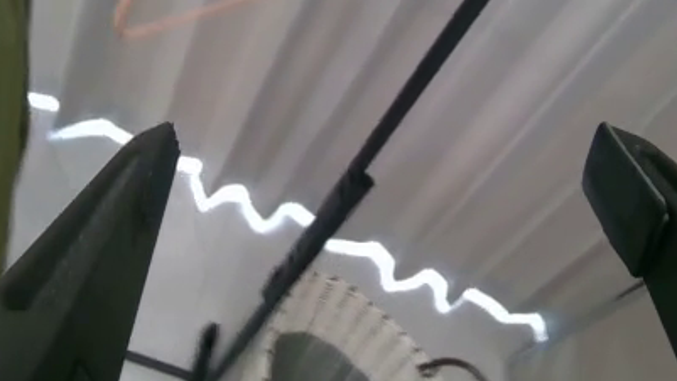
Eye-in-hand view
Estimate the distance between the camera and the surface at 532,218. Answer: approximately 5.3ft
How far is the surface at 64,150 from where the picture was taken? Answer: approximately 4.6ft
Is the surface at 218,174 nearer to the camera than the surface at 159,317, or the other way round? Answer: the surface at 159,317
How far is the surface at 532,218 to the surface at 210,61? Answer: approximately 3.3ft
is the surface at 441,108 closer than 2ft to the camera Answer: no
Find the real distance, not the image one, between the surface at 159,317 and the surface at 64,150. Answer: approximately 1.7ft
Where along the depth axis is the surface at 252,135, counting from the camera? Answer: approximately 4.8ft
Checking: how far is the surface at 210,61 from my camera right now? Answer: approximately 4.4ft
